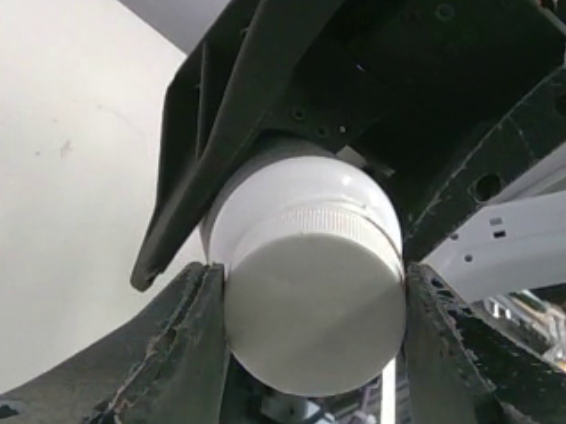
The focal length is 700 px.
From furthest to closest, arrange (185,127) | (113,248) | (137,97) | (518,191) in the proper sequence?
(518,191) → (137,97) → (113,248) → (185,127)

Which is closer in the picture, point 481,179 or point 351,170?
point 351,170

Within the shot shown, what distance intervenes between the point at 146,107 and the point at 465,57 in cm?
43.5

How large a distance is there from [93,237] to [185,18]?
0.30 m

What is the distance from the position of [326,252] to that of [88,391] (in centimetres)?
6.7

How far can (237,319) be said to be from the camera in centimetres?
10.8

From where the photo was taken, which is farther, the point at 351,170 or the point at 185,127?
the point at 185,127

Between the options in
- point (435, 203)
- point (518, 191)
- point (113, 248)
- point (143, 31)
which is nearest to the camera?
point (435, 203)

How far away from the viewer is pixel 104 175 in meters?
0.53

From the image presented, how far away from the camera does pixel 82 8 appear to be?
1.996 feet

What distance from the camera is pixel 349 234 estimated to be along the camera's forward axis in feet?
0.46

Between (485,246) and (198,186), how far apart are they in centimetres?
30.6

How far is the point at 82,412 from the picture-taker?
0.07 m

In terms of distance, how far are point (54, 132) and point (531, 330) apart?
65.8 cm

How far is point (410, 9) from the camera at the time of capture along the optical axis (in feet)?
0.64

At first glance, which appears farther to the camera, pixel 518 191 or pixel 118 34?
pixel 518 191

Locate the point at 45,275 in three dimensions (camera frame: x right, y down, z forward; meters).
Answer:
(-0.150, 0.040, 0.451)

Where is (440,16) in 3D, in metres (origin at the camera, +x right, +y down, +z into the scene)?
(0.045, -0.056, 0.196)

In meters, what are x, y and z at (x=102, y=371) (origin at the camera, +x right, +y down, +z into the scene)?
(-0.022, 0.020, 0.089)

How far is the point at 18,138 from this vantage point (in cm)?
49.1

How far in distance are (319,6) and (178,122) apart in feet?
0.21

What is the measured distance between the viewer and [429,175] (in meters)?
0.21

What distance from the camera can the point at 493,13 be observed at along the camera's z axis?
0.19m
